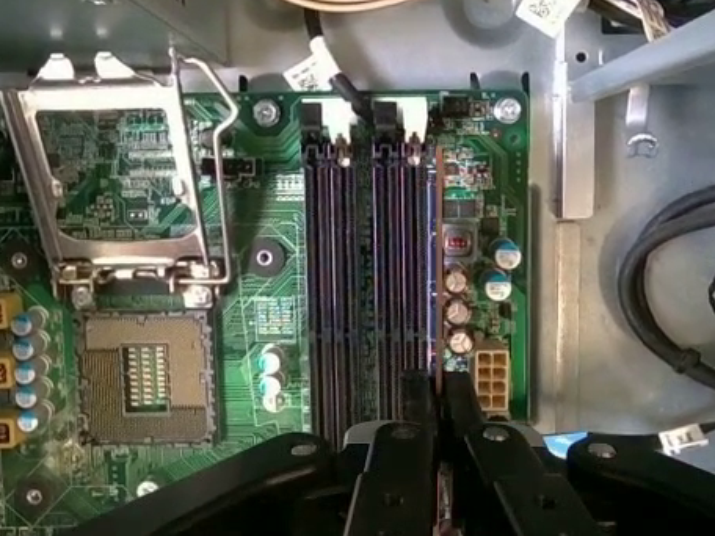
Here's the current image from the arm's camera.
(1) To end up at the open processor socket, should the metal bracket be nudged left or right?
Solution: left
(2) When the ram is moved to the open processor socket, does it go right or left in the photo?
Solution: left
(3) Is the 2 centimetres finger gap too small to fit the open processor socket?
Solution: yes
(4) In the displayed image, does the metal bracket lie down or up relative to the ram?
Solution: up
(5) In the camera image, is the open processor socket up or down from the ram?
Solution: down
